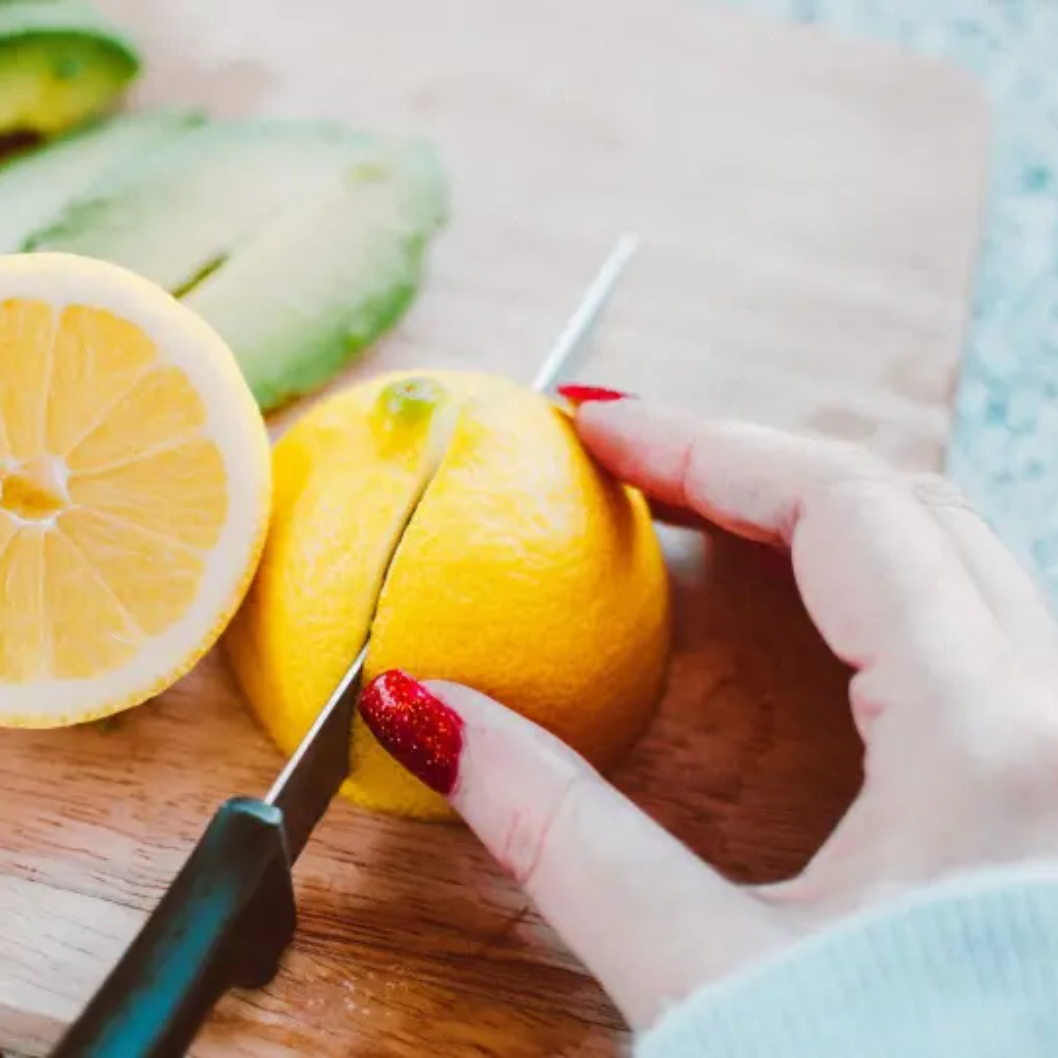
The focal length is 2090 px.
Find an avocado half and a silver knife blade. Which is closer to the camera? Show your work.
Avocado half: pixel (273, 240), depth ≈ 33.5 cm
Silver knife blade: pixel (336, 716), depth ≈ 27.0 cm
Comparison: 27.0 < 33.5
Closer: silver knife blade
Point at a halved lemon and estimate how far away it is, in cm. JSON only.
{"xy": [28, 488], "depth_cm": 27.6}
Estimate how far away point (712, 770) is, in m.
0.298
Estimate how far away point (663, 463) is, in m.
0.289
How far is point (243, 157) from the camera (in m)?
0.348
